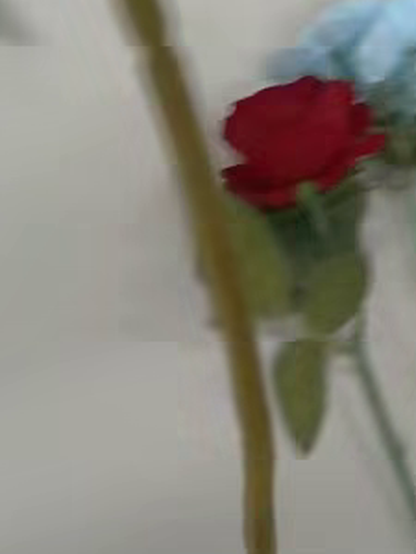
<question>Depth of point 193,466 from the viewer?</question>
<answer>35.1 cm</answer>
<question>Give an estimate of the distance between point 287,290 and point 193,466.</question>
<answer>9.7 cm</answer>
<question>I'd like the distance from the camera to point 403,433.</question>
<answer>38.7 cm</answer>
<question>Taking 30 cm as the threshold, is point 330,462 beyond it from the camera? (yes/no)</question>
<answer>yes</answer>
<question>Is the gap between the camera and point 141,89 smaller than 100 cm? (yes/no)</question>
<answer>yes</answer>
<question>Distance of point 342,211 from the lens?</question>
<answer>41.7 cm</answer>
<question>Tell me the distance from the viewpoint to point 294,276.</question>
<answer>39.0 cm</answer>
